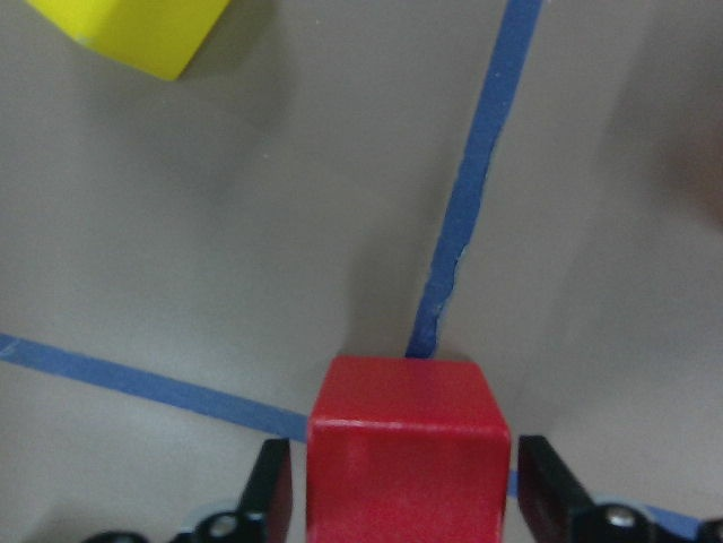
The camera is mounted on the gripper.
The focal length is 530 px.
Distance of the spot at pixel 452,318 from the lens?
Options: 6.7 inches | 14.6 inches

6.7 inches

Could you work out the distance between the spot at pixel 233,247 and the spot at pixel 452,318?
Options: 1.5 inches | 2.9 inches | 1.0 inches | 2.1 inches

2.9 inches

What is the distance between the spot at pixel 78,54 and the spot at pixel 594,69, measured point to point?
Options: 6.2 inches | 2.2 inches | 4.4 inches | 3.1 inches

6.2 inches

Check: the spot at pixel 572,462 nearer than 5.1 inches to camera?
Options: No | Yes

No

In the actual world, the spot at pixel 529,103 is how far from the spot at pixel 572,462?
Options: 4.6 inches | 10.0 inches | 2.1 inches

4.6 inches

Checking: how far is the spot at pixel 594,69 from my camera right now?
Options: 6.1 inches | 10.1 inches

6.1 inches

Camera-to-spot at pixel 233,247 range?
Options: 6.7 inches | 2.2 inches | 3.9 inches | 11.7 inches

6.7 inches

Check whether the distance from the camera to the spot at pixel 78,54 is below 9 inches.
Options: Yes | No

Yes

